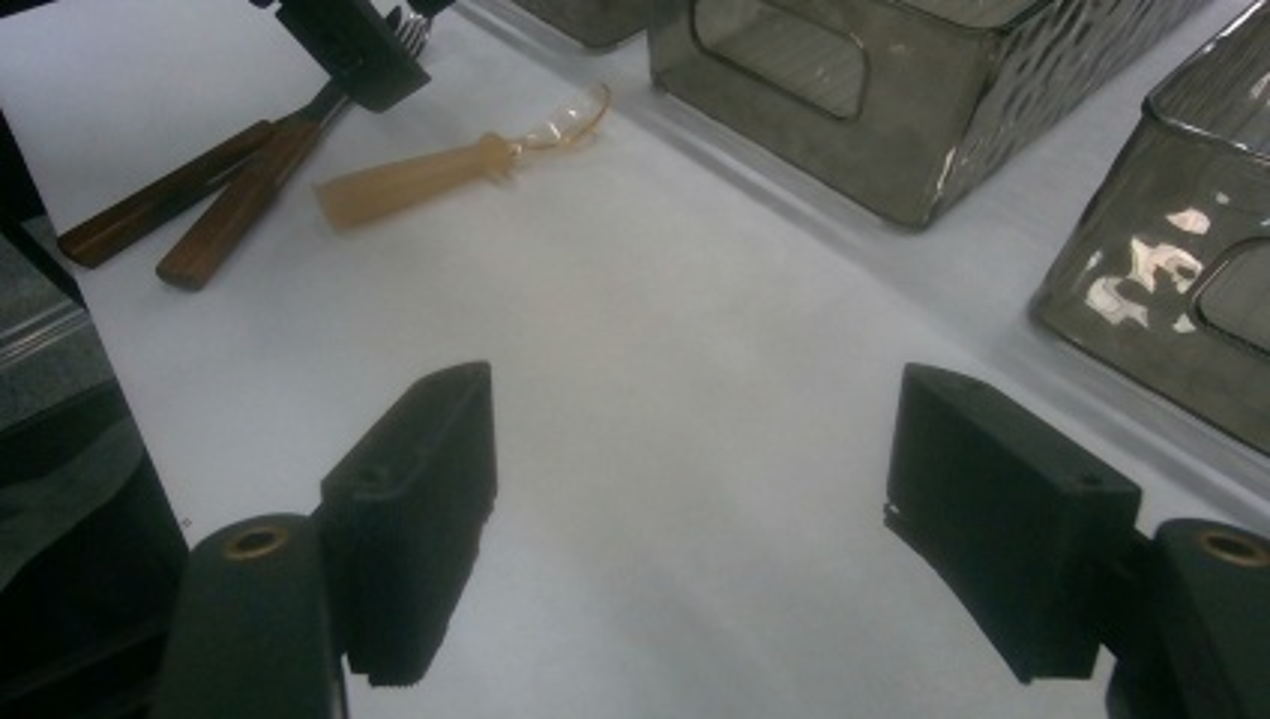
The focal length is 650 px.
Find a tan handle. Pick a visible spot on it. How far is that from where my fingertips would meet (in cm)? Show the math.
Where the fingertips would meet: at (685, 397), depth ≈ 11.2 cm
Tan handle: at (384, 187), depth ≈ 25.7 cm
Ahead = object depth - fingertip depth = 25.7 - 11.2 = 14.5 cm
Right of the fingertips ≈ -10.8 cm
Down from the fingertips ≈ -7.5 cm
Straight-line distance = sqrt(ahead^2 + right^2 + down^2) = sqrt(14.5^2 + (-10.8)^2 + (-7.5)^2) = 19.6 cm
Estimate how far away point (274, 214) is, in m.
0.27
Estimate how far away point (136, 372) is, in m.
0.23
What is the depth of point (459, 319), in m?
0.23
